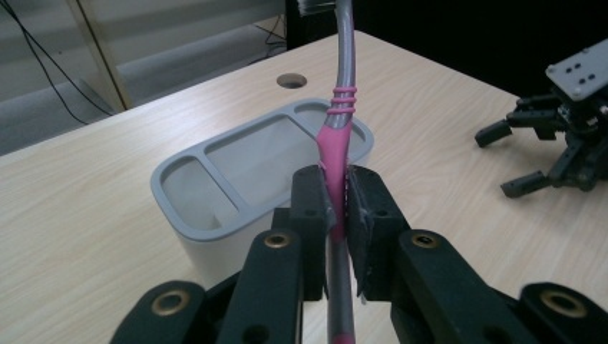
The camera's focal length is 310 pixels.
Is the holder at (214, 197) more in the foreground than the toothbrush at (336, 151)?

nope

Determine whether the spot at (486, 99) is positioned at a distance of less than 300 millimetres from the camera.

nope

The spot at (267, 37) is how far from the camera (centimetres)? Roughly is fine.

219 centimetres

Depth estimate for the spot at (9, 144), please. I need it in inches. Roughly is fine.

49 inches

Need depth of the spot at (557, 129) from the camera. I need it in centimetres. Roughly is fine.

35 centimetres

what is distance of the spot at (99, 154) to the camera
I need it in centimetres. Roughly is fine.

36 centimetres

